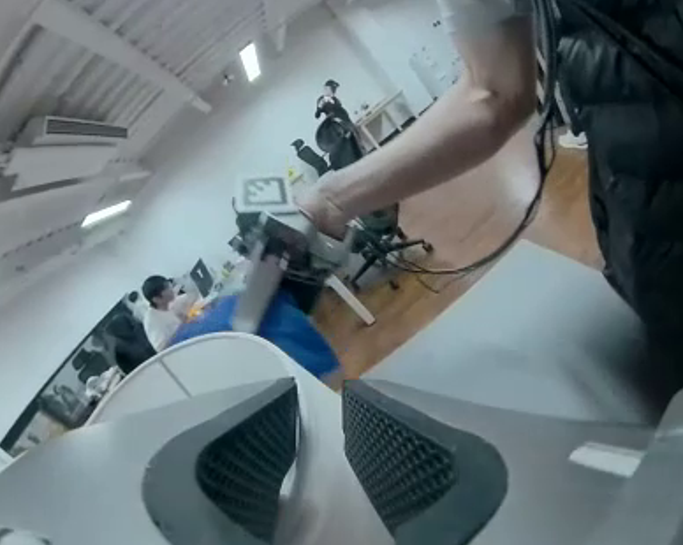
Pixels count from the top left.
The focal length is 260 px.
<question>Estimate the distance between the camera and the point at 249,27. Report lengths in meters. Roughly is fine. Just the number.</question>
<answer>2.6</answer>
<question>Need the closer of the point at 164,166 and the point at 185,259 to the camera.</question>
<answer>point at 164,166</answer>
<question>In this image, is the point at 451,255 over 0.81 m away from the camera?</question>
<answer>yes</answer>
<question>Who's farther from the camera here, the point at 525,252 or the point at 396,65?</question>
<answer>point at 396,65</answer>
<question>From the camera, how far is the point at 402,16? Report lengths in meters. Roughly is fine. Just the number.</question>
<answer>3.5</answer>
